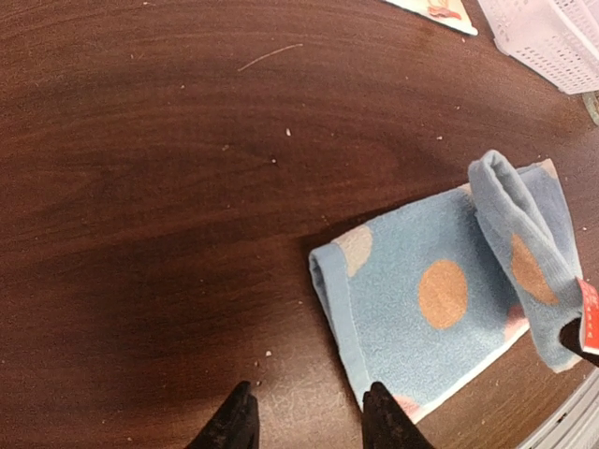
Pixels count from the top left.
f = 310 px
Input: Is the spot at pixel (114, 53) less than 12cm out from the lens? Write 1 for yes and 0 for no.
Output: 0
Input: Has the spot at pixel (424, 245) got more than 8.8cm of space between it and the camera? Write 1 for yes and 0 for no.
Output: 1
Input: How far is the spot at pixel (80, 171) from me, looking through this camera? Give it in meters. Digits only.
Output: 0.140
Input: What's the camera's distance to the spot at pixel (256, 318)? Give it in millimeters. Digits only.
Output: 158
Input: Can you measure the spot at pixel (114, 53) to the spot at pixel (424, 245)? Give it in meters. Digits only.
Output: 0.237
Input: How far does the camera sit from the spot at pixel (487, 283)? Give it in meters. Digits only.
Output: 0.203
